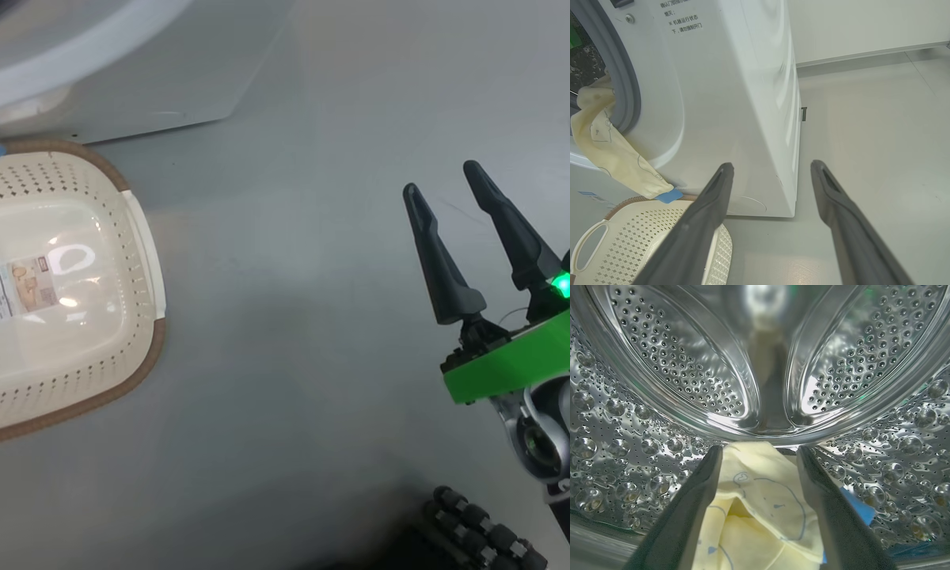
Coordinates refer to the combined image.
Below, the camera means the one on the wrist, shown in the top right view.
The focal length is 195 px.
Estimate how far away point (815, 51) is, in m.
0.740
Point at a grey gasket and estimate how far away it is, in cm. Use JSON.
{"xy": [626, 83], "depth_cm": 23.8}
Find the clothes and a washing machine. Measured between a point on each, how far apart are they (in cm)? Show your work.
Clothes: pixel (610, 154), depth ≈ 33.1 cm
Washing machine: pixel (741, 98), depth ≈ 21.4 cm
Gap in the image plane ≈ 26.2 cm
Depth gap = 33.1 - 21.4 = 11.7 cm
Distance = √(gap in the image plane² + depth gap²) = √(26.2² + 11.7²) = 28.7 cm
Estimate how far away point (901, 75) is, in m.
0.744
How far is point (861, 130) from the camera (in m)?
0.610
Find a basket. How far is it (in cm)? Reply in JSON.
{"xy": [638, 237], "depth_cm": 48.4}
